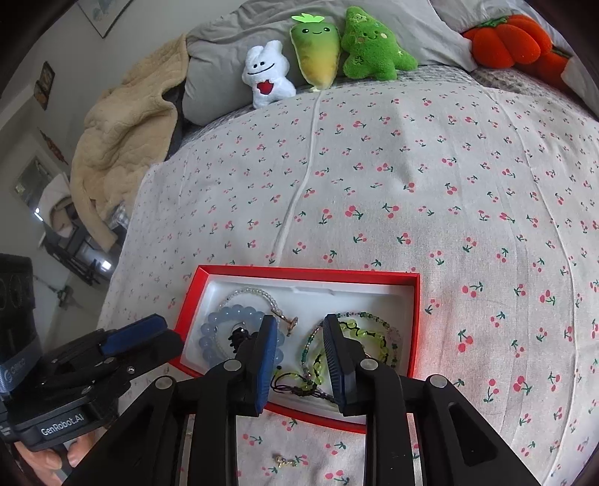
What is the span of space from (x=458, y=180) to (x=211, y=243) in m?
0.306

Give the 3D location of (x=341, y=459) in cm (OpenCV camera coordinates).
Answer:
(3.0, 14.2, 12.0)

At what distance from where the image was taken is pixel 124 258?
49.4cm

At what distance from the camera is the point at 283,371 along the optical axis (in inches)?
5.54

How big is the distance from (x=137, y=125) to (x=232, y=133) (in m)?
0.556

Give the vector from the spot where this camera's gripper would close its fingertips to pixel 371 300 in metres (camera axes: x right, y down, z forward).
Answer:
(0.044, -0.013, 0.011)

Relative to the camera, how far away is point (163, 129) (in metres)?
0.590

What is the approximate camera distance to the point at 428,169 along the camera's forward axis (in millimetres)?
206

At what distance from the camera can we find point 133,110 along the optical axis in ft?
1.614

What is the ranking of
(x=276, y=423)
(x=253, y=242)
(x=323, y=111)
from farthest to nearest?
(x=323, y=111)
(x=253, y=242)
(x=276, y=423)

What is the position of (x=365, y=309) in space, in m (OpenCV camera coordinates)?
(0.041, 0.030, 0.141)

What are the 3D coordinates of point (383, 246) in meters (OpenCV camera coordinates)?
(0.071, -0.014, 0.189)

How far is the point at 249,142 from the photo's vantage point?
0.346 metres

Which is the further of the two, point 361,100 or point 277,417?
point 361,100

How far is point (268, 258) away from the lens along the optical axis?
0.233 metres

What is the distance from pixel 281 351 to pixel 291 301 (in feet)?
0.123

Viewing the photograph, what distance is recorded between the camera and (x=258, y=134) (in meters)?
0.341

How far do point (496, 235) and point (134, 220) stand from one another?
30.16 inches

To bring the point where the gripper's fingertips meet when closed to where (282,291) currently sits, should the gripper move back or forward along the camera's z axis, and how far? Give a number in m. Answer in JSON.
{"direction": "forward", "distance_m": 0.041}

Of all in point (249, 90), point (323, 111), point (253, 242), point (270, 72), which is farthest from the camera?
point (249, 90)

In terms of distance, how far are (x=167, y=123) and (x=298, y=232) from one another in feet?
2.397

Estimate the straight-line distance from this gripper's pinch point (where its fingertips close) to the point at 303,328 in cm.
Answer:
2.5

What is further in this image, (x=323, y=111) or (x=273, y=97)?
(x=273, y=97)

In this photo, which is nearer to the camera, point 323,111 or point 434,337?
point 434,337

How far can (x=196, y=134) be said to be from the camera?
65.1 cm

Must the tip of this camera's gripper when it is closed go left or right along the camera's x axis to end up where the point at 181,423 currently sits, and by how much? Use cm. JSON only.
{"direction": "left", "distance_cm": 4.1}

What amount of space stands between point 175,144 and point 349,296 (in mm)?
805
